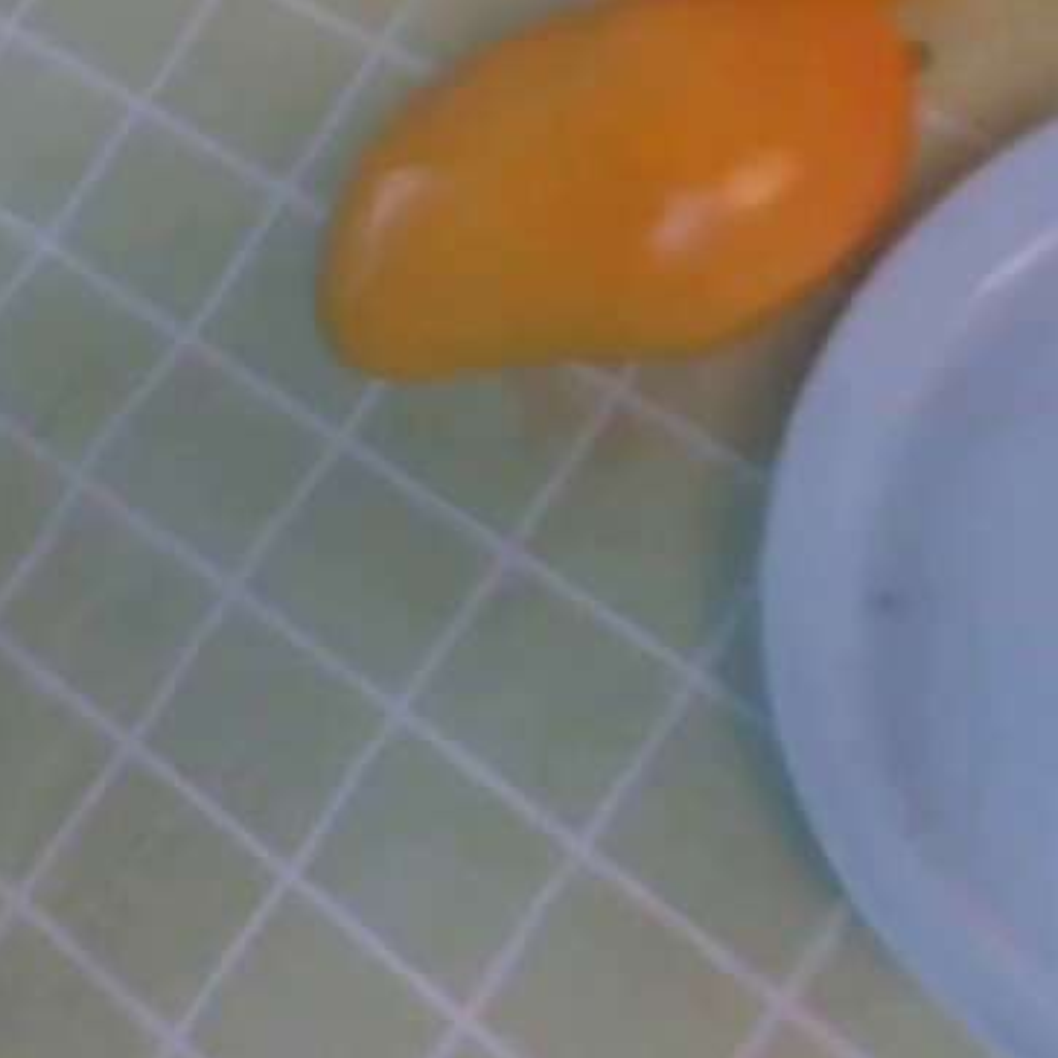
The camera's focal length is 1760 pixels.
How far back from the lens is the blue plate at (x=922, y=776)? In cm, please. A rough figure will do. 32
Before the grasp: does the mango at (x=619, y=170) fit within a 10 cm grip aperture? Yes.
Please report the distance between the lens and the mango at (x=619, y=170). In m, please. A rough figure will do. 0.32
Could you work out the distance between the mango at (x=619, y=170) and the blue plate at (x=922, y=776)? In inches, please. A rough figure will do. 5
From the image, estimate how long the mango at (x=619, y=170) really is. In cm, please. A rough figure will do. 11
